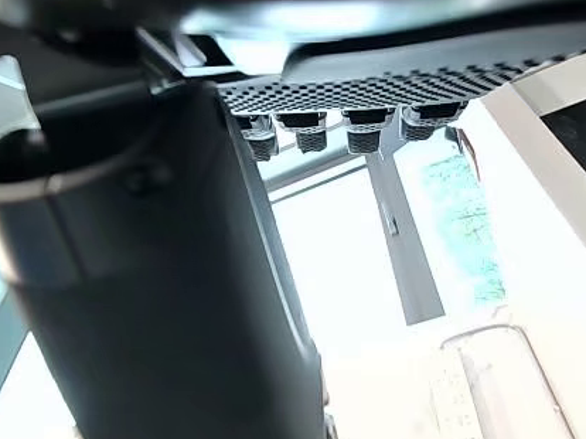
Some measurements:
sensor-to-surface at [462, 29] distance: 5.1 centimetres
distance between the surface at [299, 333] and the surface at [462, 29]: 5.0 centimetres
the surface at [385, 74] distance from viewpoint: 6.8 centimetres
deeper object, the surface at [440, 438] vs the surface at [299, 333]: the surface at [440, 438]
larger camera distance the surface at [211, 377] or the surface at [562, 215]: the surface at [562, 215]
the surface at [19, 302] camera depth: 5.4 centimetres
